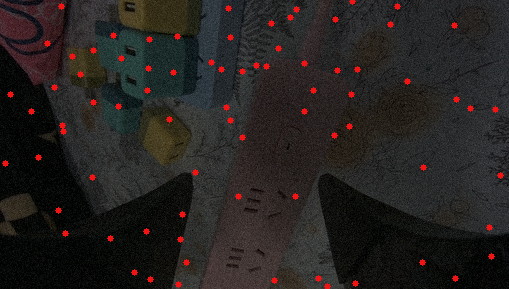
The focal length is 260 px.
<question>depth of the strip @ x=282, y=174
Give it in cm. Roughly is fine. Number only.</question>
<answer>12</answer>
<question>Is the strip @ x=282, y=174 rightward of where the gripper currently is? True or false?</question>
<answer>true</answer>
